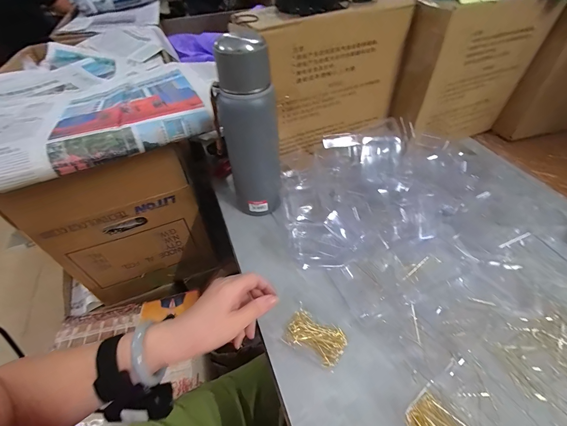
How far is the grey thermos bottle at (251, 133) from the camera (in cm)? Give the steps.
Edges: (239, 31), (255, 215)
Actual size ≈ 28.0 cm
Apparent size = sqrt((255 - 239)^2 + (215 - 31)^2) = 185 px
Focal length ≈ 280 px
Distance = focal length * actual size / apparent size = 280 * 28.0 / 185 = 42.4 cm
